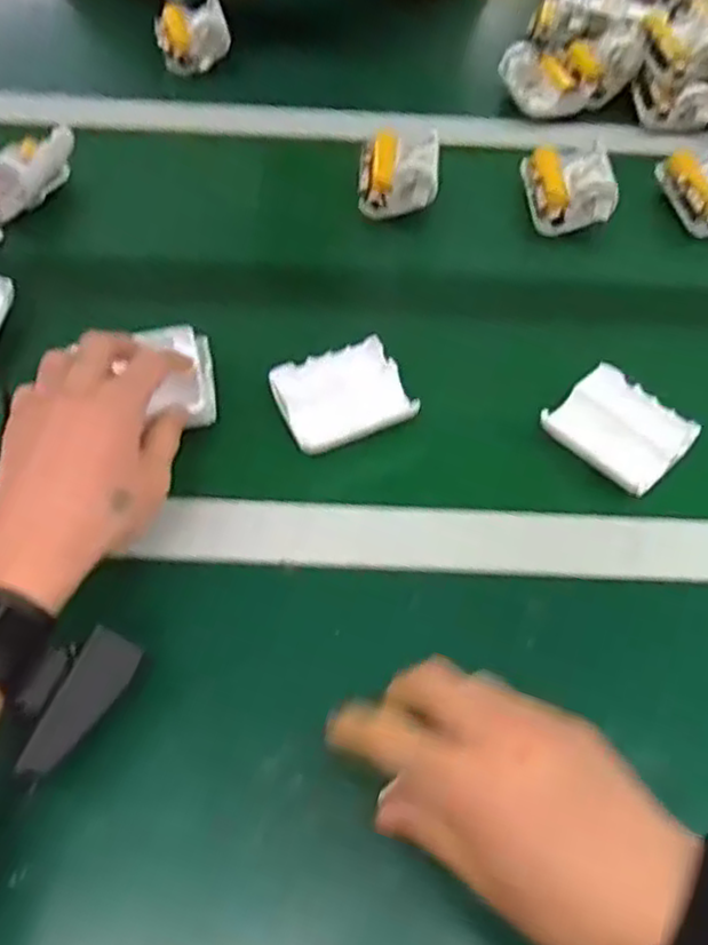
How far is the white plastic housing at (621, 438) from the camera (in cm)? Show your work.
Edges: (569, 392), (674, 466)
Actual span ≈ 8.4 cm
Span in pixels = √((674 - 569)² + (466 - 392)²) = 128 px
Focal length ≈ 770 px
Distance from the camera = focal length · actual span / span in pixels = 770 · 8.4 / 128 = 50.5 cm
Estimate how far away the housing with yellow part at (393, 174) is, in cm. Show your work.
Edges: (389, 128), (389, 220)
Actual span ≈ 7.8 cm
Span in pixels = 220 - 128 = 92 px
Distance from the camera = focal length · actual span / span in pixels = 770 · 7.8 / 92 = 65.3 cm
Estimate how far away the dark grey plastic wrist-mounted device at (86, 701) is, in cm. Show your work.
Edges: (126, 639), (15, 774)
Actual span ≈ 8.1 cm
Span in pixels = √((126 - 15)² + (774 - 639)²) = 175 px
Distance from the camera = focal length · actual span / span in pixels = 770 · 8.1 / 175 = 35.6 cm
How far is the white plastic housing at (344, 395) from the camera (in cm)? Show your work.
Edges: (279, 412), (398, 367)
Actual span ≈ 8.4 cm
Span in pixels = √((398 - 279)² + (412 - 367)²) = 127 px
Distance from the camera = focal length · actual span / span in pixels = 770 · 8.4 / 127 = 50.9 cm
